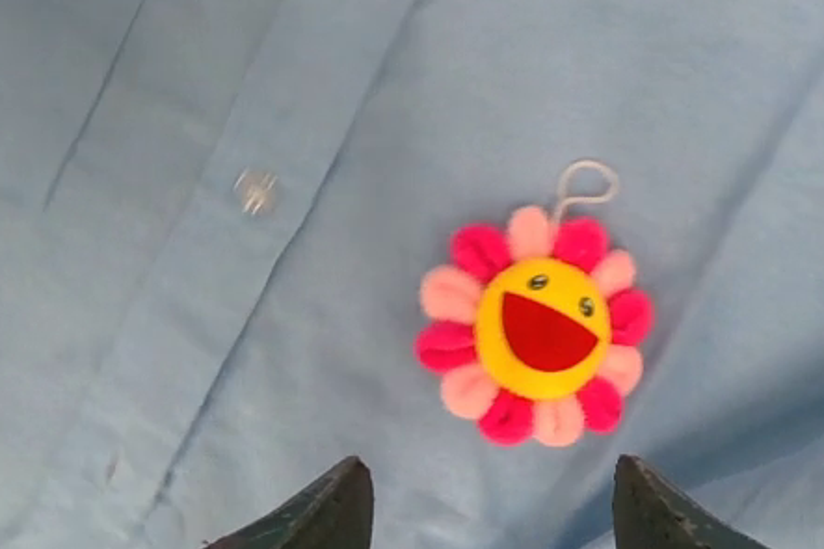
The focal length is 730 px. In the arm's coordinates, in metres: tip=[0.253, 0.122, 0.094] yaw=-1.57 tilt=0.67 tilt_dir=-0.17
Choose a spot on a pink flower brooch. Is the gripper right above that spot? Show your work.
Pink flower brooch: pixel (536, 326)
Where the gripper would land: (465, 395)
Gap right in the image ≈ 0.020 m
Gap up in the image ≈ 0.019 m
Image right, in the arm's axes = (cos(yaw), sin(yaw)) = (cos(-1.57), sin(-1.57)) = (0.001, -1.000)
Image up, in the arm's axes = (-sin(yaw), cos(yaw)) = (1.000, 0.001)
Move = gap right · image right + gap up · image up = 0.020 · (0.001, -1.000) + 0.019 · (1.000, 0.001) = (0.019, -0.020) m
New position = tip + move = (0.253, 0.122) + (0.019, -0.020) = (0.272, 0.102) m
Length of the move = √(0.019² + (-0.020)²) = 0.028 m
Lined up (within 0.02 m)? 0.028 ≥ 0.02, so no
